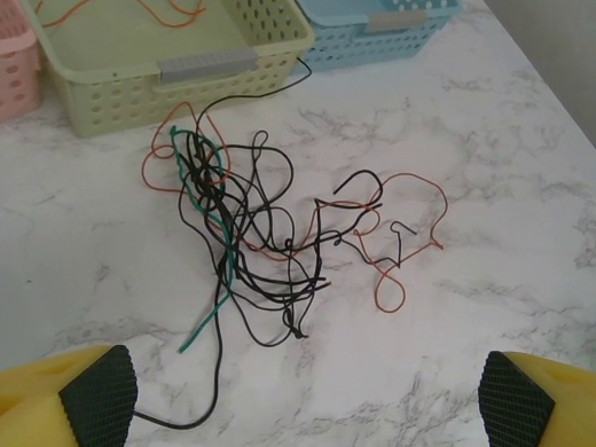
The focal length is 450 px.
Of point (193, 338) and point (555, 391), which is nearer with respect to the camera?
point (555, 391)

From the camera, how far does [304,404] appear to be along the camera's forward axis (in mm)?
331

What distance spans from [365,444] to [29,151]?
0.341 meters

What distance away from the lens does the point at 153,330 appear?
319 millimetres

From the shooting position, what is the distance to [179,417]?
30.0 cm

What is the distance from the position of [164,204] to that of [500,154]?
15.70 inches

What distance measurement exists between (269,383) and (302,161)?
207 millimetres

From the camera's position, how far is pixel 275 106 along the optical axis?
1.474 feet

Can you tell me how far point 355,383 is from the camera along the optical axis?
35.1cm

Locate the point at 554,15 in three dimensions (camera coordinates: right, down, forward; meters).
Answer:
(0.388, -0.315, 0.673)

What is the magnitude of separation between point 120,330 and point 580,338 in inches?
17.34

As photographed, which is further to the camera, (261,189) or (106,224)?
(261,189)

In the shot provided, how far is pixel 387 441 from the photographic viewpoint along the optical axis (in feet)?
1.112

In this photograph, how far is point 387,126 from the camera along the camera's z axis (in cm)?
49.1

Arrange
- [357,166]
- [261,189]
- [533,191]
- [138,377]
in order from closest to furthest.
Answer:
[138,377]
[261,189]
[357,166]
[533,191]

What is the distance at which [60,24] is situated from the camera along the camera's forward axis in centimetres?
40.0

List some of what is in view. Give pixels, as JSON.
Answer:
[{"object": "cables", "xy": [249, 235]}]

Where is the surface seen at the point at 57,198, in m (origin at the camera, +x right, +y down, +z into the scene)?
(-0.181, -0.019, 0.337)
